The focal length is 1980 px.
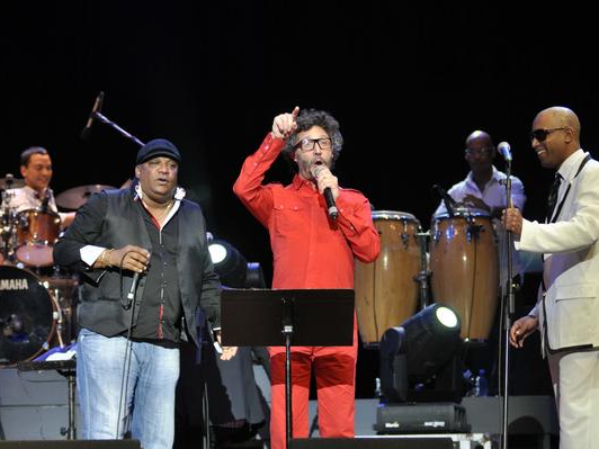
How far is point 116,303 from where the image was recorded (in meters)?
9.18

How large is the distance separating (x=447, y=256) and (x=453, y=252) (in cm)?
7

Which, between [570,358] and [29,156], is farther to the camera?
[29,156]

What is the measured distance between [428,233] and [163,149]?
552 centimetres

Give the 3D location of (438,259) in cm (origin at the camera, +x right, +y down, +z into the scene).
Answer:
(103, 26, 1459)

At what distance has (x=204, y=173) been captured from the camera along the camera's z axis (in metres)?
18.3

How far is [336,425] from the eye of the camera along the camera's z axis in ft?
29.6

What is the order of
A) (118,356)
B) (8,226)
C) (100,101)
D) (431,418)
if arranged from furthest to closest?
(8,226)
(100,101)
(431,418)
(118,356)

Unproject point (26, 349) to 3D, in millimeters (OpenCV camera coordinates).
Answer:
(-2169, 993, 15734)

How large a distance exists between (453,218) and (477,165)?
1350 mm

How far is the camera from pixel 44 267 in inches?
733

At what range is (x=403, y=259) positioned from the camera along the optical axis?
48.1ft

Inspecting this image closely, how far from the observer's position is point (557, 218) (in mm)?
9921

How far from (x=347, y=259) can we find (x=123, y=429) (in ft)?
4.37

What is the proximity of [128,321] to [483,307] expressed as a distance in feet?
18.7

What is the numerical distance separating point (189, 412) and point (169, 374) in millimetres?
3273

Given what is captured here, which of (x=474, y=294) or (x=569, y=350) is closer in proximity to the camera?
(x=569, y=350)

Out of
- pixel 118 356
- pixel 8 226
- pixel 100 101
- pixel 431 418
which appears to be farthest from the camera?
pixel 8 226

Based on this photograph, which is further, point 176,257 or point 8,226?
point 8,226

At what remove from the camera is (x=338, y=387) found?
9061 millimetres

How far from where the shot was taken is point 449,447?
25.5ft

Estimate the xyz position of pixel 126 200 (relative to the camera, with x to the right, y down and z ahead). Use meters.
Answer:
(-0.84, -0.11, 9.62)

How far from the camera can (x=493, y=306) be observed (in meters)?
14.5
